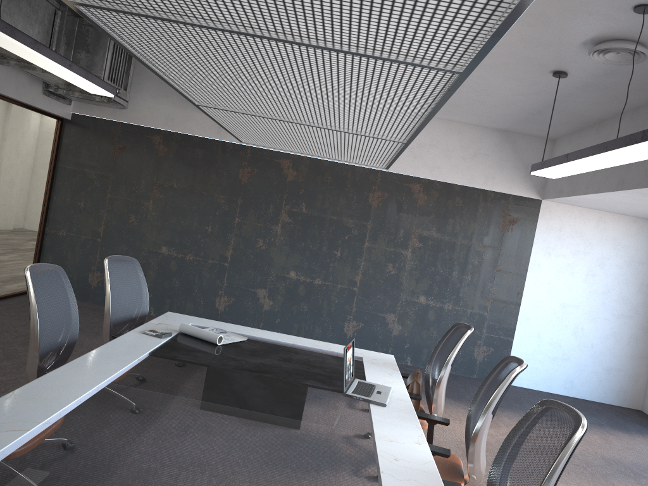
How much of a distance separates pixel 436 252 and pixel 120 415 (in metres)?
5.74

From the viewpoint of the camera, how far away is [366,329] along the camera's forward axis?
25.1ft

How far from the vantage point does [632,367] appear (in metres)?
7.57

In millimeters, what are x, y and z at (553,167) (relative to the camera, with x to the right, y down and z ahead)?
(1766, -582, 4320)

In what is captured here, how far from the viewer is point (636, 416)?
285 inches

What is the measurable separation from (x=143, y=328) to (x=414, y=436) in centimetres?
210

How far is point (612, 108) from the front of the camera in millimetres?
5566

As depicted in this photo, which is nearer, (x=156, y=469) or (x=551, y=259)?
(x=156, y=469)

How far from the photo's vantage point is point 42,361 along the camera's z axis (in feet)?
10.6

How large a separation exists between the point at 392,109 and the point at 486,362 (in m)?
5.77

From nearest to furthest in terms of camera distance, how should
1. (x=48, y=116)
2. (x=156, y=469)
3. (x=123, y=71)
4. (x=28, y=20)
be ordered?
1. (x=156, y=469)
2. (x=28, y=20)
3. (x=123, y=71)
4. (x=48, y=116)

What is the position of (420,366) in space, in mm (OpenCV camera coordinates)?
(1317, 1680, 7661)

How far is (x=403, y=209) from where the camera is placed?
759 cm

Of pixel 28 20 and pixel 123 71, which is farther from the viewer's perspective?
pixel 123 71

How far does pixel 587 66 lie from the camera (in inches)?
179

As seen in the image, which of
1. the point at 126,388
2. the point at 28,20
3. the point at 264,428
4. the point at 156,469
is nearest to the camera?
the point at 156,469

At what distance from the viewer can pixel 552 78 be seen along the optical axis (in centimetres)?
499

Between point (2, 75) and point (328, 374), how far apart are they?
5041 millimetres

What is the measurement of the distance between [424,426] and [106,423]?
7.89 ft

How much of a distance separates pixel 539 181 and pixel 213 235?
4463mm

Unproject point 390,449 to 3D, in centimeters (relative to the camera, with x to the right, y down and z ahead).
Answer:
(31, 96, 260)

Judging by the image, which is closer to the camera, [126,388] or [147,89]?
[126,388]

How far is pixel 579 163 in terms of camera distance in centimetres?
389
